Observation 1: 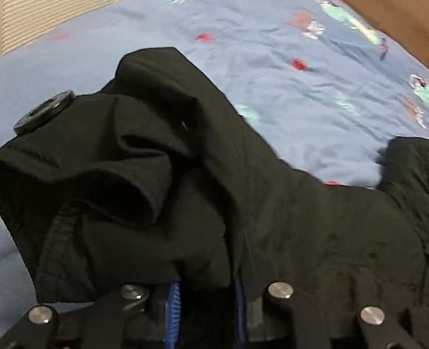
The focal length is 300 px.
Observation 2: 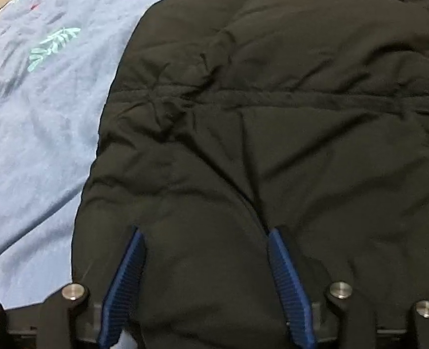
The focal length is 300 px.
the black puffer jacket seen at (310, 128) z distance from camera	5.3 inches
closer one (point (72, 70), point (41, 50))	point (72, 70)
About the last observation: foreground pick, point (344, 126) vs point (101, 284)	point (101, 284)
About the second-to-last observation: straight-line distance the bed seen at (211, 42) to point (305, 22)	20.8 inches
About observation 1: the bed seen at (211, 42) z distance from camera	21.8 inches
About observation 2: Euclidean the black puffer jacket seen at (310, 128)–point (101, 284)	4.3 inches
